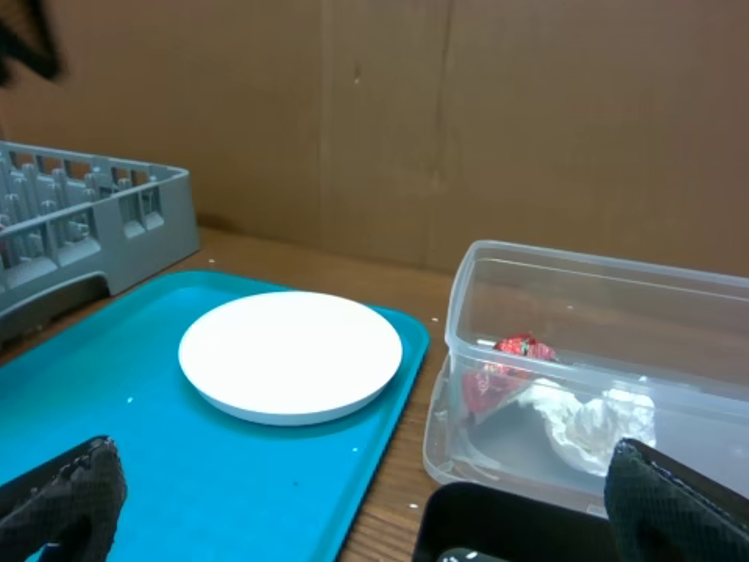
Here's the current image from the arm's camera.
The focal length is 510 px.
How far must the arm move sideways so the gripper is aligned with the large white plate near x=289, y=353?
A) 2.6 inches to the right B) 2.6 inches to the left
B)

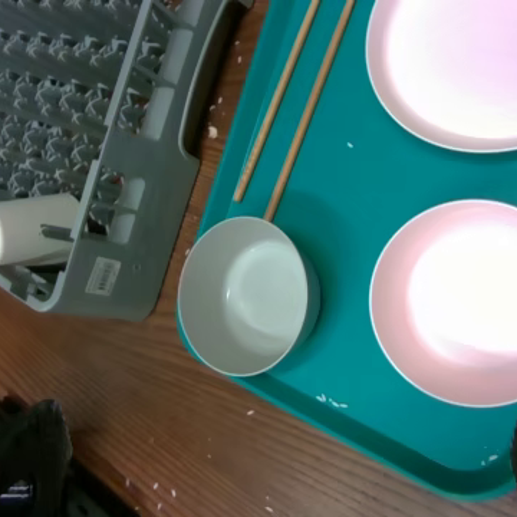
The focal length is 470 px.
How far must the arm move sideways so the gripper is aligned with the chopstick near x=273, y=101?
0.6 inches to the left

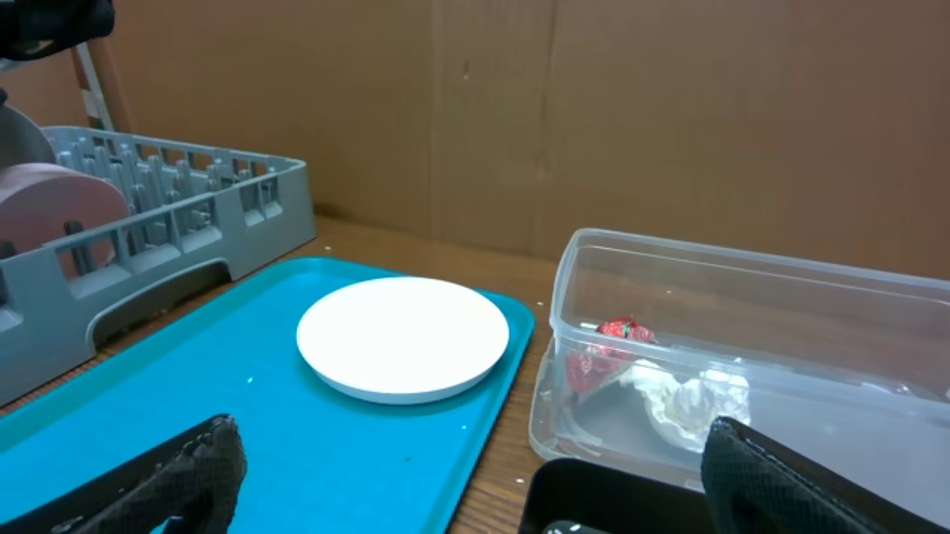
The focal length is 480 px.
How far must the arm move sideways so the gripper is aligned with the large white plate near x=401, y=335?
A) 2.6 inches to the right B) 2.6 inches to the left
B)

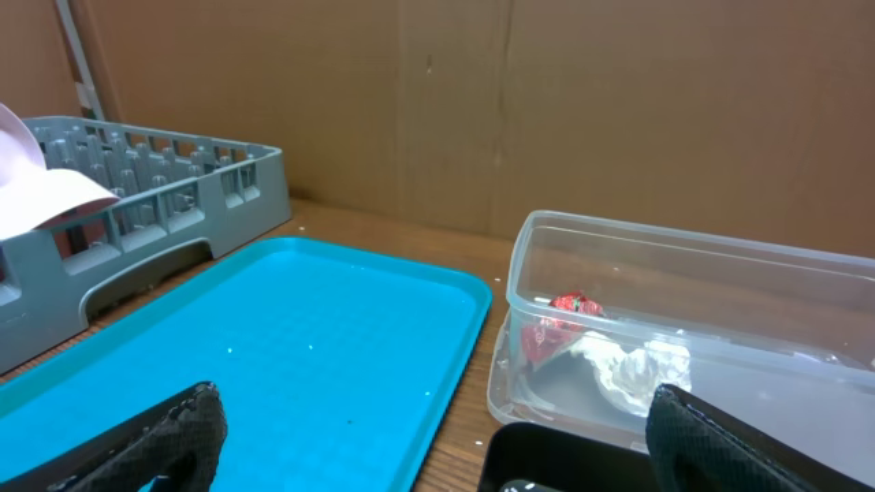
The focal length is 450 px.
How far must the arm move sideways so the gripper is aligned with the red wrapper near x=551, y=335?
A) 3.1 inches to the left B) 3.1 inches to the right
B)

